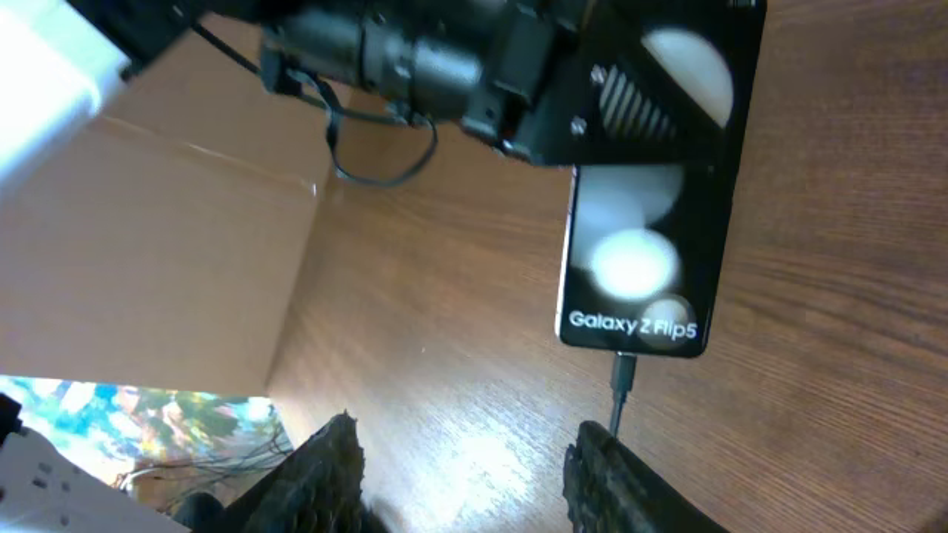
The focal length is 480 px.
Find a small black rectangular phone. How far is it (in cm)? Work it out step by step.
Pixel: (649, 209)
Endpoints: (564, 246), (720, 266)
Span in pixels = √((720 − 564)² + (266 − 246)²) = 157 px
Actual span ≈ 7.1 cm
Distance from the camera = focal length × actual span ÷ span in pixels = 480 × 7.1 ÷ 157 = 21.7 cm
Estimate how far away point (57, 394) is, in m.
1.934
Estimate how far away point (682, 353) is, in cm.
22.9
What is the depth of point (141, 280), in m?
0.756
